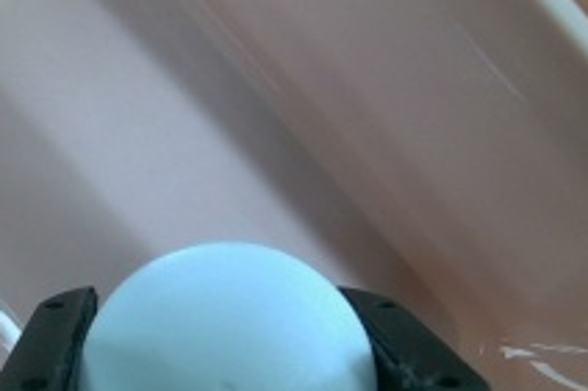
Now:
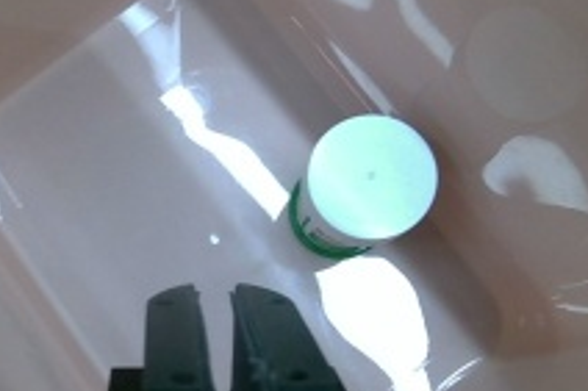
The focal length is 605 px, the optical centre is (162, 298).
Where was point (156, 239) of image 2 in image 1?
[60, 265]
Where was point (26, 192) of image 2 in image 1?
out of view
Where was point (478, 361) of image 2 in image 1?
hidden
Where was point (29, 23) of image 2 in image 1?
out of view
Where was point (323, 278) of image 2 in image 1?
hidden
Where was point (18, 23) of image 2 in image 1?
out of view
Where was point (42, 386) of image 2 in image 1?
out of view
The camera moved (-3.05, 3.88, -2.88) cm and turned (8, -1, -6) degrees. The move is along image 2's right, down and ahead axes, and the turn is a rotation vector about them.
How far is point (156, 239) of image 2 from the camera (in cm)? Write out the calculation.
In image 1: (60, 265)
Lens distortion: small
Corrected for the turn = (60, 265) rotated by (-8, 1, 6) degrees = (70, 340)
Parallax in y = 340 - 239 = 101 px
Pixels from centre = 340 - 298 = 42 px
Depth = (focal length * move down - pixels from centre * move ahead) / parallax = (605 * 3.88 - 42 * (-2.88)) / 101 = (2347.4 - (-120.96)) / 101 = 2468.36 / 101 = 24.4 cm
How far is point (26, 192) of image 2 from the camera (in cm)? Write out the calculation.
In image 1: out of view, so can't triangulate
Depth by eye ~ 25.2 cm
